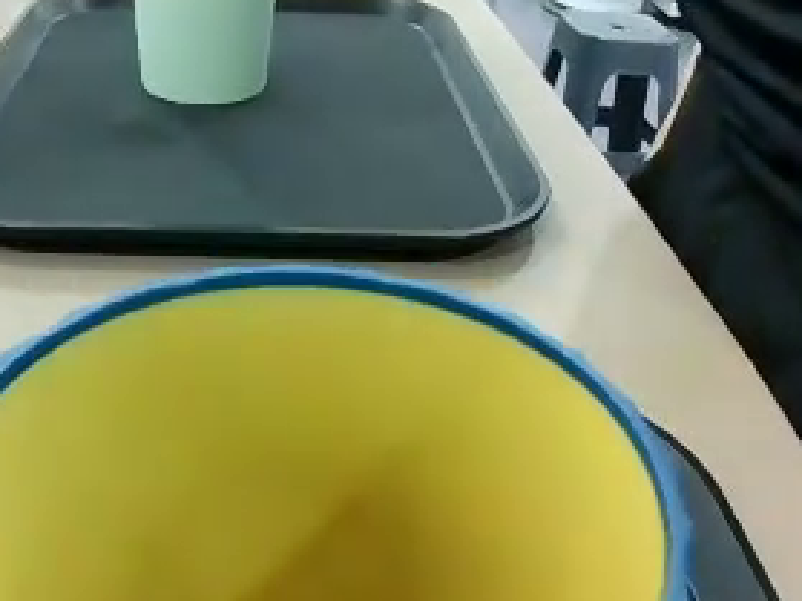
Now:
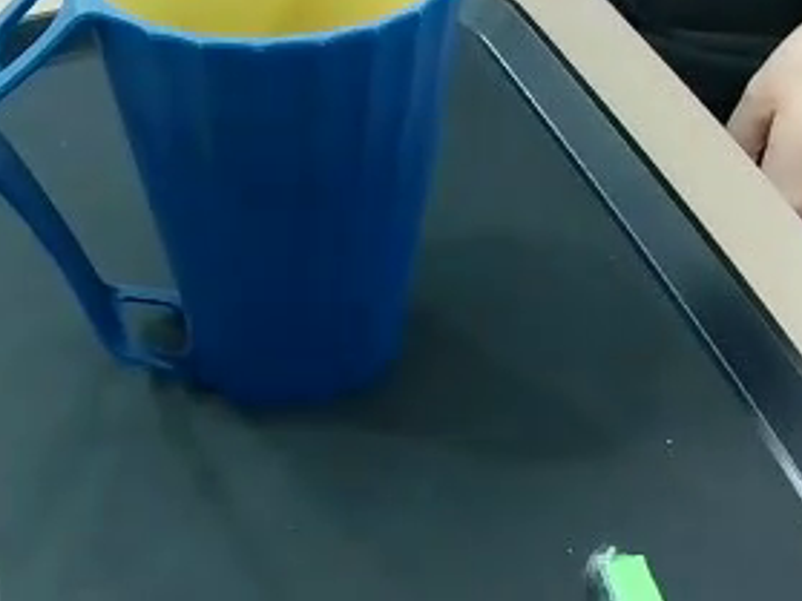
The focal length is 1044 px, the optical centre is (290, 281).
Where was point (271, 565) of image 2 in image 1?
out of view
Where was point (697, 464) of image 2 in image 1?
out of view
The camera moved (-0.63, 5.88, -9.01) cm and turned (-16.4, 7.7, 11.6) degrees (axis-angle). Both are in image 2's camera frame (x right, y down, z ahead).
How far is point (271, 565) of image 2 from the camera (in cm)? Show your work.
In image 1: out of view, so can't triangulate
Estimated depth ≈ 24.0 cm
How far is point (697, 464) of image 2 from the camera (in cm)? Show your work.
In image 1: out of view, so can't triangulate
Estimated depth ≈ 25.5 cm
